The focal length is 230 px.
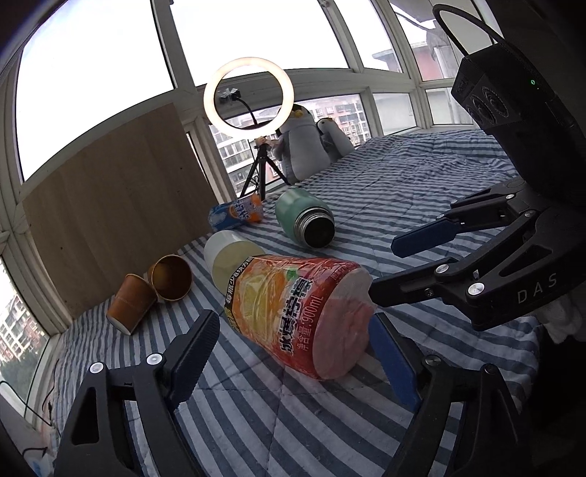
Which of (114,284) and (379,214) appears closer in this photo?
(379,214)

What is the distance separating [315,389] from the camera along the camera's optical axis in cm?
14.7

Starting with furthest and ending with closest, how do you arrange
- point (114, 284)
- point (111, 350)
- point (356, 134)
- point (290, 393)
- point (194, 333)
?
point (356, 134)
point (114, 284)
point (111, 350)
point (290, 393)
point (194, 333)

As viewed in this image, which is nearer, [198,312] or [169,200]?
[198,312]

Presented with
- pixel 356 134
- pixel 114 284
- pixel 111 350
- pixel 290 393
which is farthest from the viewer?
pixel 356 134

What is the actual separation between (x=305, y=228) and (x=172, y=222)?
41.1cm

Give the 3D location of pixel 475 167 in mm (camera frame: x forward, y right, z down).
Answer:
(412, 477, -217)

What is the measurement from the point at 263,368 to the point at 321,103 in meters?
1.050

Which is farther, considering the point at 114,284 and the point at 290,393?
the point at 114,284

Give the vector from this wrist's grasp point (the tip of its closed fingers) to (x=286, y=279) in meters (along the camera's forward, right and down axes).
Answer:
(0.012, -0.004, -0.016)

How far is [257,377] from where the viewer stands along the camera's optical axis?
17.3 centimetres

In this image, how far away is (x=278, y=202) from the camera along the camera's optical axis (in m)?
0.380

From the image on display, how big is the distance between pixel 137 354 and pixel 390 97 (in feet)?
5.645

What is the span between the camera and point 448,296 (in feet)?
0.277

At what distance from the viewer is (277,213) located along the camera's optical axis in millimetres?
378

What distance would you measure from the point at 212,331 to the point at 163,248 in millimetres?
521

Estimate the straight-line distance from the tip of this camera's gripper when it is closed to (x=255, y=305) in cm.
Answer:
3.3

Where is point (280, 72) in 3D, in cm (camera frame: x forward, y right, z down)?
(46.5, -3.3, -47.4)

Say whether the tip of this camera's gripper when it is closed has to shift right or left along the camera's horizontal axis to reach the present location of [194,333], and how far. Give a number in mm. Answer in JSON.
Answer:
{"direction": "left", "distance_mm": 43}

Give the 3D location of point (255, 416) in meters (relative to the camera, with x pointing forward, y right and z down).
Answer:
(0.138, -0.029, 0.128)

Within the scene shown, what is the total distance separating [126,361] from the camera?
22.3 cm

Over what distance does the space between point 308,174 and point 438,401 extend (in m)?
0.758

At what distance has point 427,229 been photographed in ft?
0.488

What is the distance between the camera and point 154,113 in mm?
452

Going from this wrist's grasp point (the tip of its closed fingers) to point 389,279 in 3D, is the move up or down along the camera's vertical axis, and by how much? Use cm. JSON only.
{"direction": "up", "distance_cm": 1.9}

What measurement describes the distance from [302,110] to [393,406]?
82.7 centimetres

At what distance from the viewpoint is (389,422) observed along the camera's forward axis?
0.344ft
